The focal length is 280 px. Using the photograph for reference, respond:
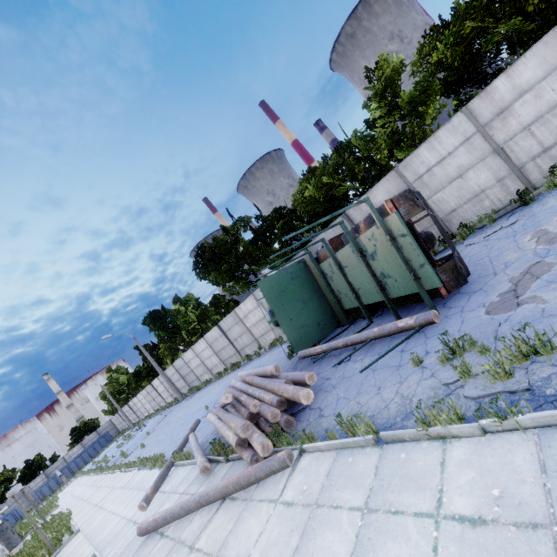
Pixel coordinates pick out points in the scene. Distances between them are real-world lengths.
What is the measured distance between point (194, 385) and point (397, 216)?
2932cm

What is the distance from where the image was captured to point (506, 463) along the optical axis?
9.62 ft

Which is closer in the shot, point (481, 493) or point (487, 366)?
point (481, 493)

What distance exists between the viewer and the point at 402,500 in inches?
133

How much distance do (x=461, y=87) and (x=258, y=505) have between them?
1757 centimetres

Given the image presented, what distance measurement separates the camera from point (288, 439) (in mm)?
6133

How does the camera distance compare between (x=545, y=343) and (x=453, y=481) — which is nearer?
(x=453, y=481)

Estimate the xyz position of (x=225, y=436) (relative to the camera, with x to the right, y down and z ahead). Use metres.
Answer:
(-1.49, 4.47, 7.88)

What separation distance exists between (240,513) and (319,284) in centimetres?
804

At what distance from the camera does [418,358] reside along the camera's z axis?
548 cm

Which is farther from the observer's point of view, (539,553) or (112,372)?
(112,372)

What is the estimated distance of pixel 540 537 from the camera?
2.29 m

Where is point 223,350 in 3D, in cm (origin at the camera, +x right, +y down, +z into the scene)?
(-477, 620, 2403)

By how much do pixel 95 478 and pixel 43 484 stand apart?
30525 mm

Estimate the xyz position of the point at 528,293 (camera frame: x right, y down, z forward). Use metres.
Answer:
(4.54, 0.28, 5.06)

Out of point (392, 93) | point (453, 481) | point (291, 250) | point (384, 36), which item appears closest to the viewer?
point (453, 481)

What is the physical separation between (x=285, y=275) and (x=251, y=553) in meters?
8.53

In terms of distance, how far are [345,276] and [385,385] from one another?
14.6 feet

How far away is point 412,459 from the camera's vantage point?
148 inches

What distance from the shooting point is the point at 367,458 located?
4.36m

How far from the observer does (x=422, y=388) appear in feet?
15.9

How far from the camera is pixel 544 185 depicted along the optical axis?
336 inches

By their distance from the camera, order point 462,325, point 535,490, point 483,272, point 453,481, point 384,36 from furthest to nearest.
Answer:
point 384,36 → point 483,272 → point 462,325 → point 453,481 → point 535,490
